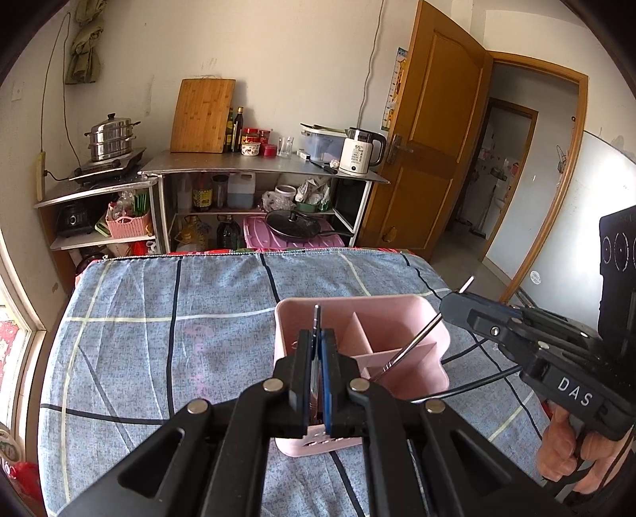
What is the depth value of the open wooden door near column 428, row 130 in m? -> 1.170 m
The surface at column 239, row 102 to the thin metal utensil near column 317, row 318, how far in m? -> 1.424 m
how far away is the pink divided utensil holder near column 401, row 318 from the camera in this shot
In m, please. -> 0.232 m
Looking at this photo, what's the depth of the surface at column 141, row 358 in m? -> 0.240 m
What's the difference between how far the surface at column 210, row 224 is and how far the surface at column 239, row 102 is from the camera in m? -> 0.320 m
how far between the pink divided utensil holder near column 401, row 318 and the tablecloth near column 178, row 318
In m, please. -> 0.293 m
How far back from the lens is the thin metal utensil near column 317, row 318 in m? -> 0.135 m
